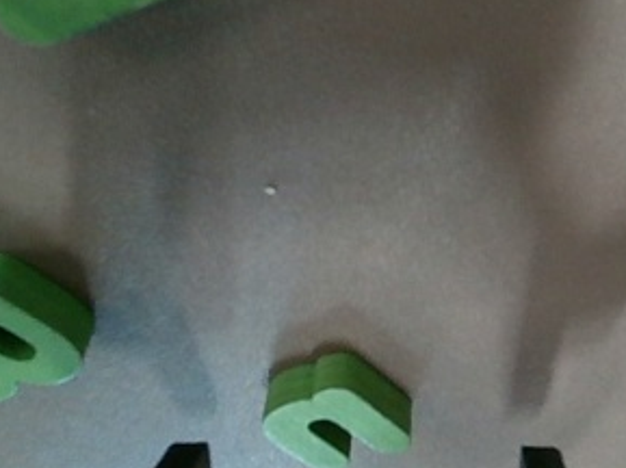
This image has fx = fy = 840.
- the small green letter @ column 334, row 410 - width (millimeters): 26
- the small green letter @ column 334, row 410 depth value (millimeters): 148
